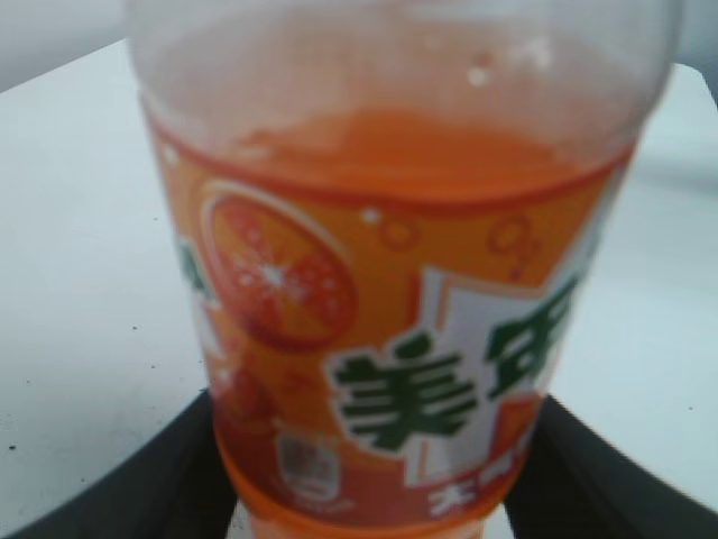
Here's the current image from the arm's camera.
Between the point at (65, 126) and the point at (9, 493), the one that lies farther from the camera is the point at (65, 126).
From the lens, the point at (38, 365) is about 9.0 in away.
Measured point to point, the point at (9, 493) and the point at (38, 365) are 2.2 in apart.
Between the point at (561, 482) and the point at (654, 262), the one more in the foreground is the point at (561, 482).
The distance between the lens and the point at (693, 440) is 8.4 in.
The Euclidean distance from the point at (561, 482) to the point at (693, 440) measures 6.6 in.
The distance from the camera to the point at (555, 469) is 3.4 in.
